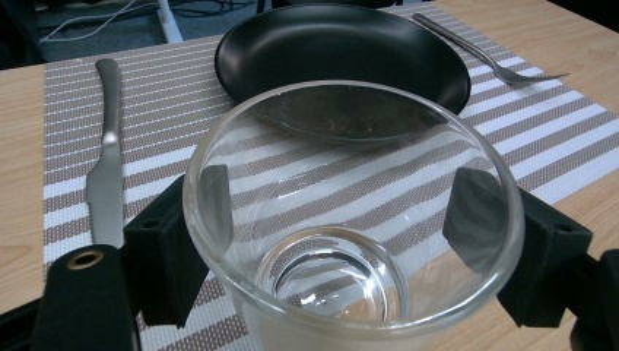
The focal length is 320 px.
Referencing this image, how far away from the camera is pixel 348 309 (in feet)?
0.381

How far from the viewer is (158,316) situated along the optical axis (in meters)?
0.074

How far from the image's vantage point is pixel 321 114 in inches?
4.38

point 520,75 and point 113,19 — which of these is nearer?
point 520,75

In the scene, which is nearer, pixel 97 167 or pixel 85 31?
pixel 97 167

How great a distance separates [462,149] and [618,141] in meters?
0.277

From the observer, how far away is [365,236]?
135mm

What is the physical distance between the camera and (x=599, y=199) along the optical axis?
22.2 cm

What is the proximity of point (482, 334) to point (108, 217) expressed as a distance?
0.214 metres

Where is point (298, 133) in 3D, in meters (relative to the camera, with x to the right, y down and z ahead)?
(-0.003, -0.015, 0.113)

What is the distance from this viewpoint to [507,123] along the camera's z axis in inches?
10.61

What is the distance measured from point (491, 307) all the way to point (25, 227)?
263 millimetres

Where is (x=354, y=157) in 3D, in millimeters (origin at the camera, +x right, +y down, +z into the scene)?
(18, -7, 123)

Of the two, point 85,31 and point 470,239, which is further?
point 85,31

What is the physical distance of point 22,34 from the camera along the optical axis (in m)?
1.281

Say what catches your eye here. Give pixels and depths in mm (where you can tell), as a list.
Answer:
- striped placemat (555, 139): 260 mm
- clear glass (343, 242)
- fork (494, 63): 327 mm
- knife (105, 167): 206 mm
- black plate (343, 50): 310 mm

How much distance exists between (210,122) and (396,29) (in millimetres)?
207

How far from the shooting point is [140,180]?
0.674 ft
